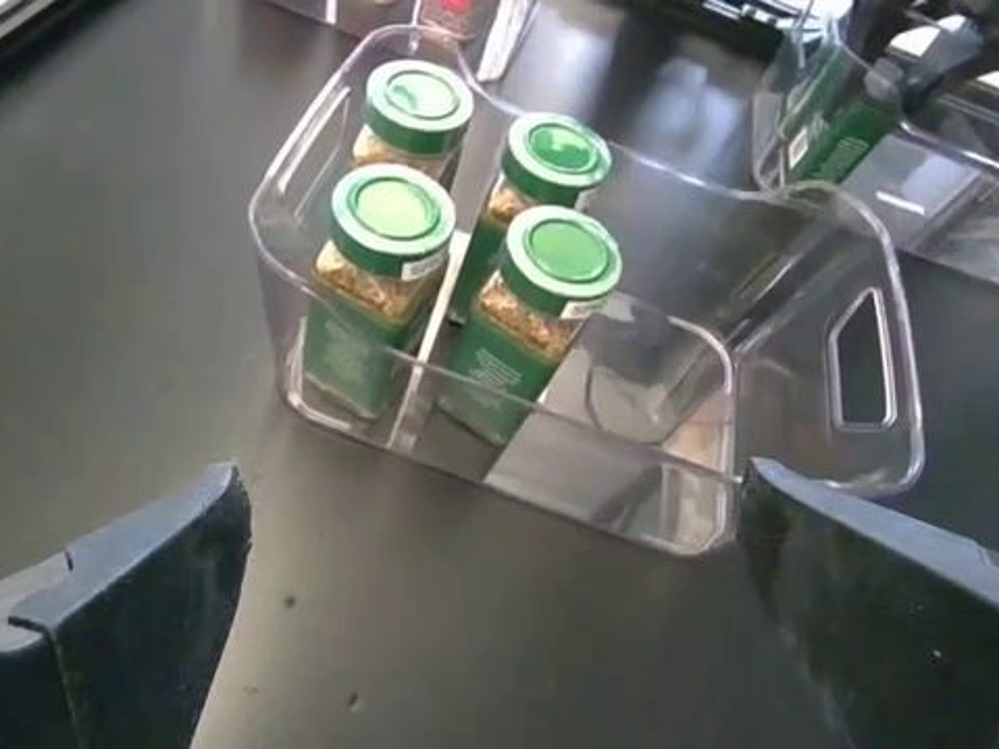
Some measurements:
To fit around the green-lidded jar at (379, 263), the fingers should spread 45 mm.
Measured along its longest side, the green-lidded jar at (379, 263) is about 102 mm.
The camera is separated from the green-lidded jar at (379, 263) by 232 mm.
